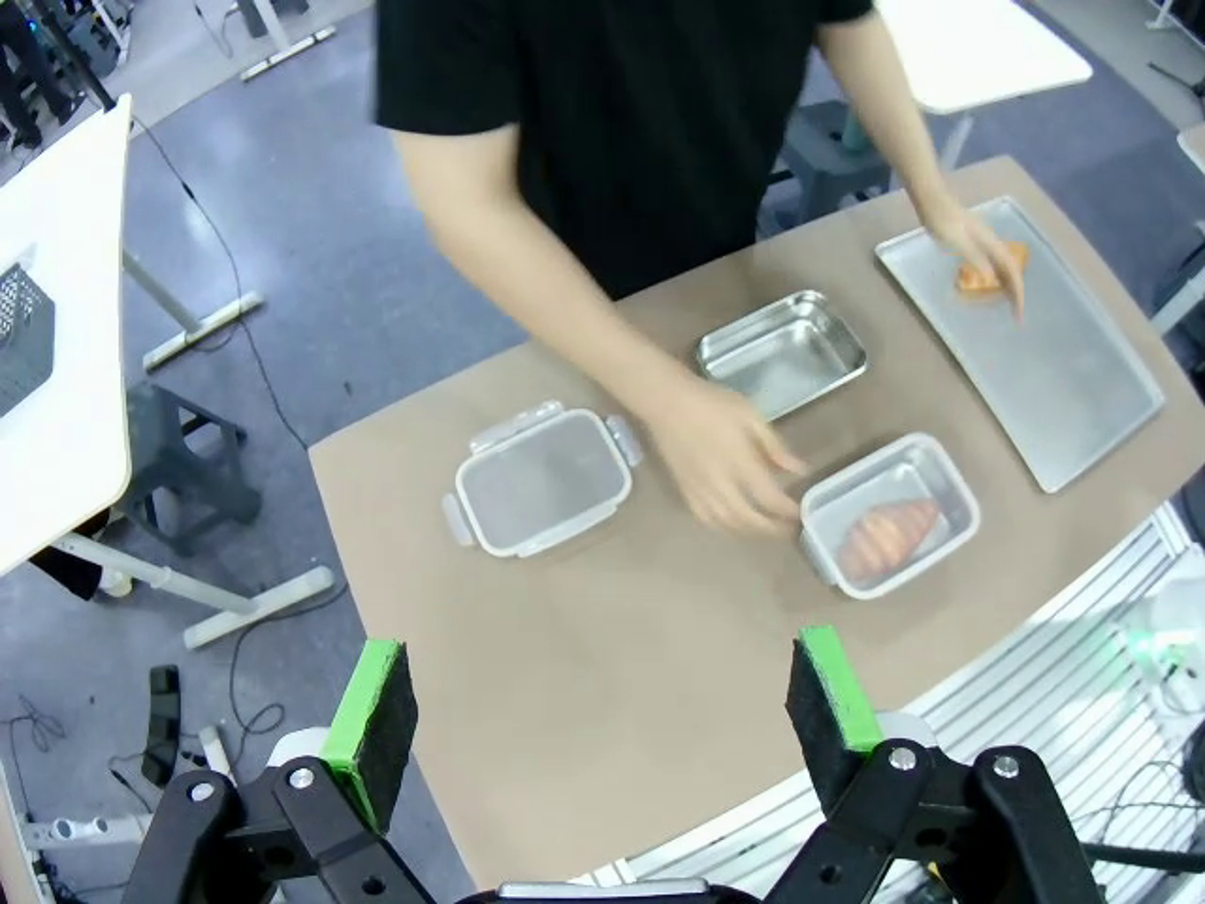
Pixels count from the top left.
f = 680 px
Q1. Which has the larger distance to the camera, the stool located at (x=831, y=170) or the lid located at (x=546, y=475)?
A1. stool

Q2. What is the longest dimension of the lid located at (x=546, y=475)? Use mm.
A2. 232

Q3. what is distance between the croissant located at (x=885, y=537) and the lid located at (x=546, y=475)
Use mm.
A3. 385

Q4. Q: distance between the stool located at (x=831, y=170) and the container located at (x=910, y=469)? Use mm.
A4. 1078

